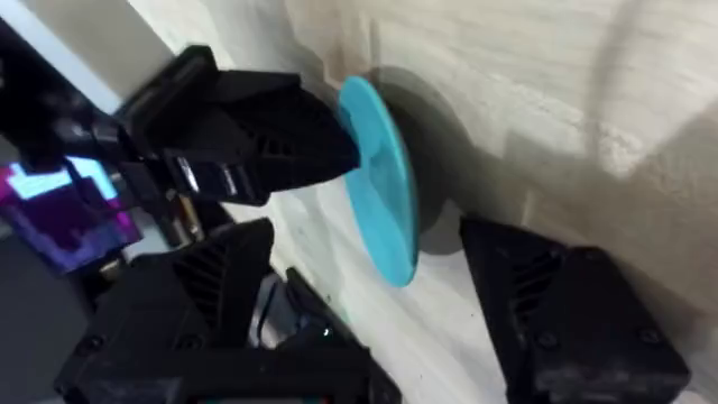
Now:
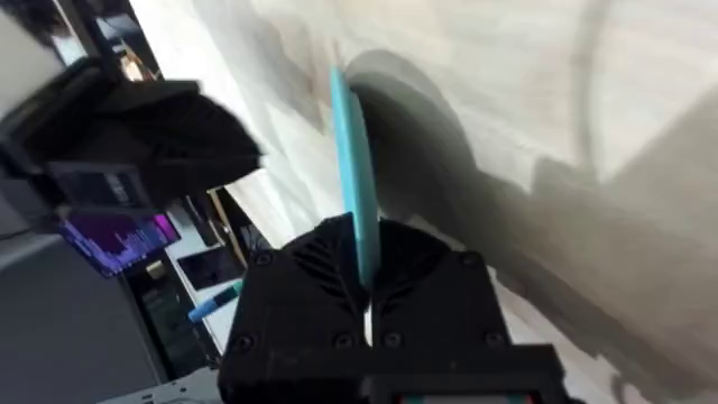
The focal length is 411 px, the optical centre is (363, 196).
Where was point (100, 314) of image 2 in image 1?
[47, 316]
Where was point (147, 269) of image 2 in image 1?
[102, 270]
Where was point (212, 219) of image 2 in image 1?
[180, 219]
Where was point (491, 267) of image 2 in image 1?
hidden
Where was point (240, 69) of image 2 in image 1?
[249, 55]
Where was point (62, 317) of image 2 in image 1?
[3, 318]
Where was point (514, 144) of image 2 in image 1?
[567, 127]
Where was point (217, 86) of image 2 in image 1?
hidden
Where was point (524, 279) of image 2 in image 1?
hidden
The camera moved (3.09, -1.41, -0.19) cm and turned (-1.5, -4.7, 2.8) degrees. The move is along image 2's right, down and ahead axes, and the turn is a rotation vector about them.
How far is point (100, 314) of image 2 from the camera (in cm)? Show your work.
In image 1: (47, 316)
Lens distortion: small
Without the rotation = (47, 316) rotated by (1.5, 4.7, -2.8) degrees = (105, 312)
Disparity in x = 105 - 100 = 5 px, too small to triangulate
Depth ≈ 245.1 cm
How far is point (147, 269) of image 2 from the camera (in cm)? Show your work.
In image 1: (102, 270)
Lens distortion: small
Without the rotation = (102, 270) rotated by (1.5, 4.7, -2.8) degrees = (151, 267)
Disparity in x = 151 - 147 = 4 px, too small to triangulate
Depth ≈ 276.0 cm
